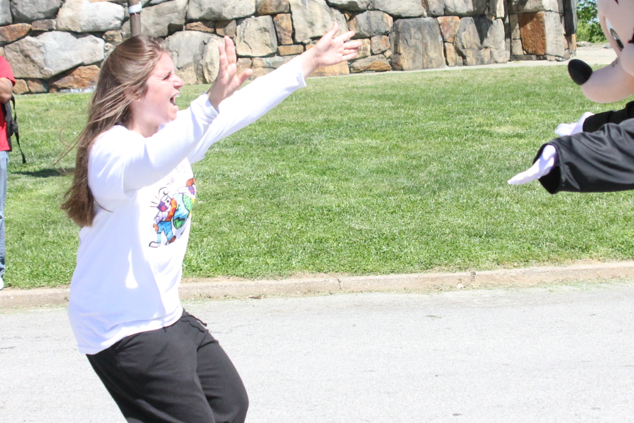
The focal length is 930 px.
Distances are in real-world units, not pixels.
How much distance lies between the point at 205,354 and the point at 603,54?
59.6 ft

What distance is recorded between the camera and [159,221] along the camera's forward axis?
3.03m

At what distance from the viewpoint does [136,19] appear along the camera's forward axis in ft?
32.3

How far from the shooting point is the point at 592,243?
7.26m

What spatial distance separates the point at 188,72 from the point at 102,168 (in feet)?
48.0

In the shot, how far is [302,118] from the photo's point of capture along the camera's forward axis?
42.0 feet

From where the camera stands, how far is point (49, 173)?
10242 millimetres

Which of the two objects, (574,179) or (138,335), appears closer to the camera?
(574,179)

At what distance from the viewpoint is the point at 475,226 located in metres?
7.74

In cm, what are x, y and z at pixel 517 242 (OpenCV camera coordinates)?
(160, 24, 733)

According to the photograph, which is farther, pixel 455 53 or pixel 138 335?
pixel 455 53

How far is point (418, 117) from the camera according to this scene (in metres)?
12.5

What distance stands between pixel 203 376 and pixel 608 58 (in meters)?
16.5

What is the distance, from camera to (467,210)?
27.0 feet

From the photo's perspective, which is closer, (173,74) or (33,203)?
(173,74)

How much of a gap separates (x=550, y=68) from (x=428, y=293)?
37.3 ft

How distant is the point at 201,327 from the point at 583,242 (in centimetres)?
477

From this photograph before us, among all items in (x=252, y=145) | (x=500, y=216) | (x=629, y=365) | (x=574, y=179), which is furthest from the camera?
(x=252, y=145)

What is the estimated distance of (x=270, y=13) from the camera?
679 inches

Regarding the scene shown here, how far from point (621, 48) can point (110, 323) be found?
180 cm

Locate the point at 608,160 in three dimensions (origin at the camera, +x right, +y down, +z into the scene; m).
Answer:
(0.78, -0.14, 2.44)

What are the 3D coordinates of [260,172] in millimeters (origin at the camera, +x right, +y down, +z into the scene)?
(-600, -418, 9932)

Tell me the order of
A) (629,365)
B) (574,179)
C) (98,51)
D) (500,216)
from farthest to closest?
(98,51) → (500,216) → (629,365) → (574,179)
